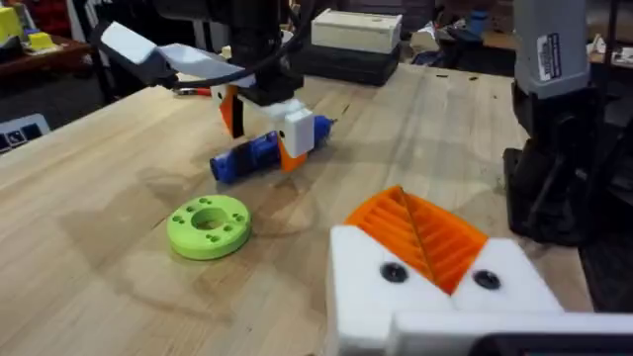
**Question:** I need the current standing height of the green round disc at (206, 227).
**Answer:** 2.1 centimetres

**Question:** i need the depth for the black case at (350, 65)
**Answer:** 78.5 centimetres

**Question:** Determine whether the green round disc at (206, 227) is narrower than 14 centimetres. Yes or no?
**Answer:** yes

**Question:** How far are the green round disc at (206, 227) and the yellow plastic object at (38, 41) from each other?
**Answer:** 142.4 centimetres

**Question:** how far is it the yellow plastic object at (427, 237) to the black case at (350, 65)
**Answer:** 72.5 centimetres

